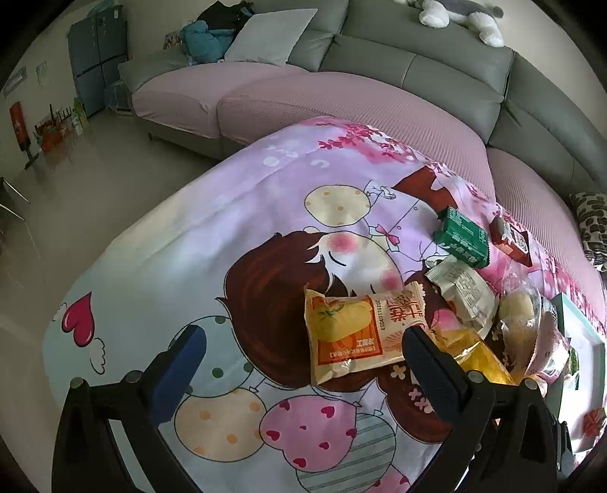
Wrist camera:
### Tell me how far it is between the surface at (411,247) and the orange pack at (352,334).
12.0 cm

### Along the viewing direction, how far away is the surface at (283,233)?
20.4 cm

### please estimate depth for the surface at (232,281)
17.3 cm

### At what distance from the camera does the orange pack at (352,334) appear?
13.9 cm

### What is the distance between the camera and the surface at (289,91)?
50.8 cm

